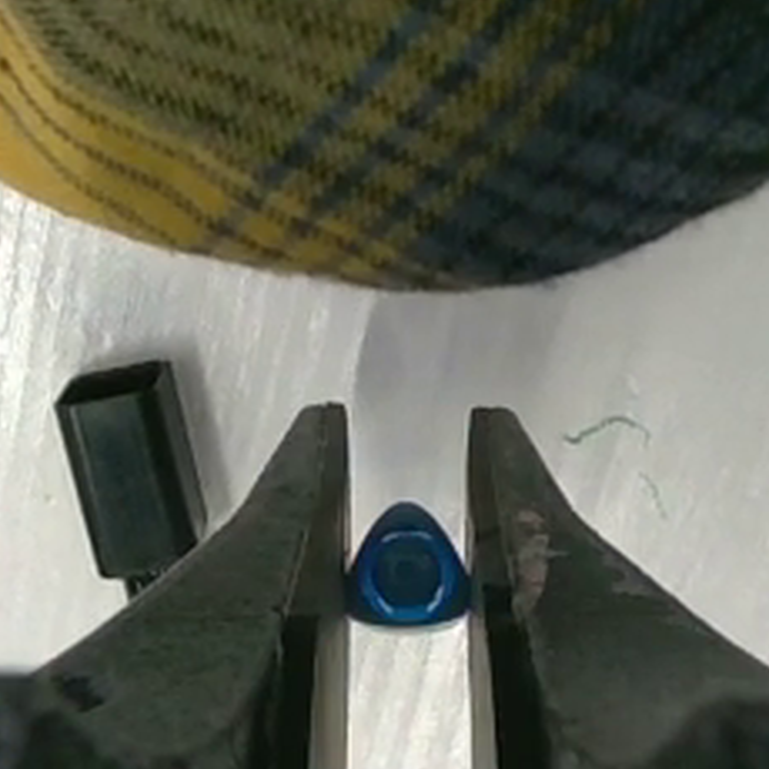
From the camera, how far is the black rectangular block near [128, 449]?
That's 6.1 inches.

